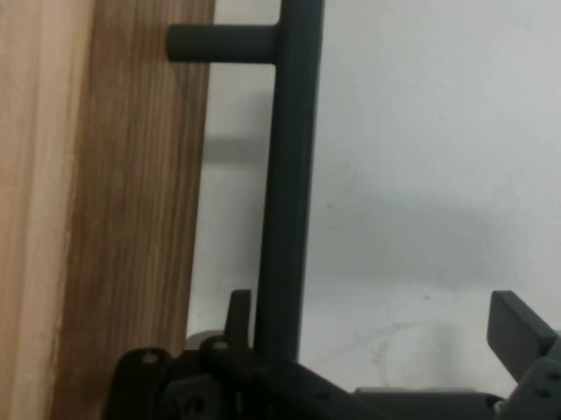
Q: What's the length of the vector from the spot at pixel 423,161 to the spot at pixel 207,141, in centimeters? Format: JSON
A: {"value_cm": 10.5}
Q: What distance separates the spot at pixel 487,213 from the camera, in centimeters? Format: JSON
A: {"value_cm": 24.0}
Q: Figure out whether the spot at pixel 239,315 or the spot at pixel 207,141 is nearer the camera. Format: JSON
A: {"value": "spot at pixel 239,315"}
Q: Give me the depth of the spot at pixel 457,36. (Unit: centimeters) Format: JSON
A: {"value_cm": 25.0}
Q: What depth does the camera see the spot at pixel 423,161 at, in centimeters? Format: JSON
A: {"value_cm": 24.7}
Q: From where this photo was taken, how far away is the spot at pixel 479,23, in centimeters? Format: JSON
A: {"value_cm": 24.9}
